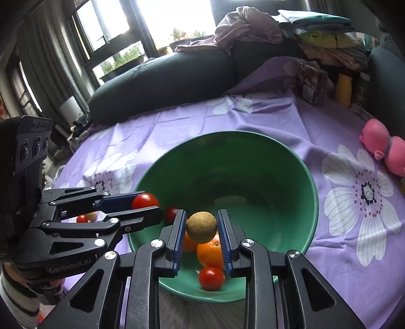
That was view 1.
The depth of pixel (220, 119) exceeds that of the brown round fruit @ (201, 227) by 10.5 in.
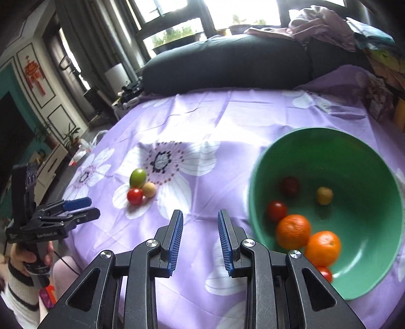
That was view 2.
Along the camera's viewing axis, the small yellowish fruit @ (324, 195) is 6.4 in out.
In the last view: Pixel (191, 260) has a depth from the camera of 6.7 in.
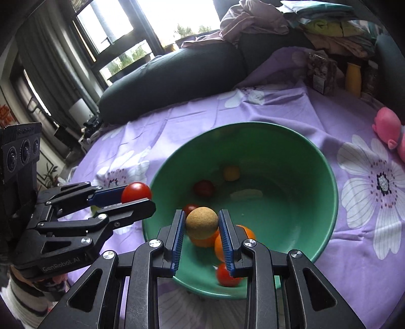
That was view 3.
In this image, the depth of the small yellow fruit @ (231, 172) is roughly 9.1 in.
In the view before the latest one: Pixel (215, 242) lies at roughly 6.6 in from the camera.
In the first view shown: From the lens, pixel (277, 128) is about 12.1 in away.
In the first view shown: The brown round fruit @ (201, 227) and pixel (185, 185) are 5.3 in apart.
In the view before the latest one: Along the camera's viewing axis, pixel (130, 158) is 12.9 in out.
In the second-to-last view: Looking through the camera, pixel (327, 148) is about 6.5 in away.
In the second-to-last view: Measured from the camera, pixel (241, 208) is 6.7 in away.
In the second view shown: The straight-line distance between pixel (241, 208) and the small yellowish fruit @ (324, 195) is 4.9 in.
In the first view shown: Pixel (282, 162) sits 6.7 in from the camera.
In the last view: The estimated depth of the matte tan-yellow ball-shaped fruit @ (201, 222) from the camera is 4.3 in.
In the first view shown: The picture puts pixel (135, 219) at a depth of 4.6 in.
